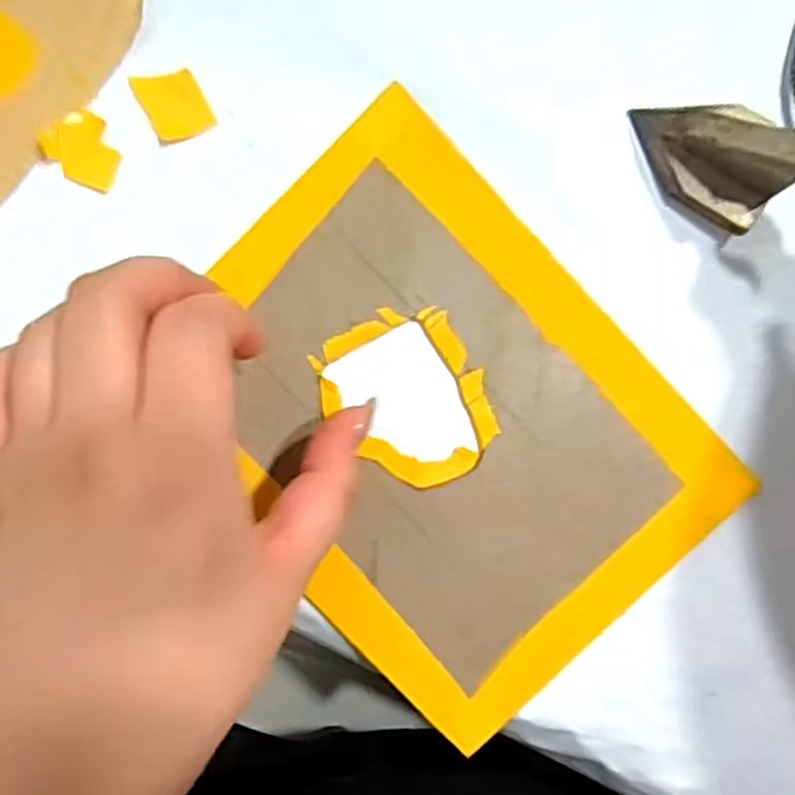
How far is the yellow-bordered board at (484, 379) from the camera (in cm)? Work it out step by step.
Endpoints: (252, 223), (614, 624)
Actual span ≈ 19.5 cm
Span in pixels = √((614 − 252)² + (624 − 223)²) = 540 px
Focal length ≈ 780 px
Distance from the camera = focal length × actual span / span in pixels = 780 × 19.5 / 540 = 28.2 cm
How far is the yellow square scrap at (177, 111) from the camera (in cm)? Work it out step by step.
Endpoints: (155, 74), (190, 140)
Actual span ≈ 2.6 cm
Span in pixels = √((190 − 155)² + (140 − 74)²) = 75 px
Distance from the camera = focal length × actual span / span in pixels = 780 × 2.6 / 75 = 27.0 cm
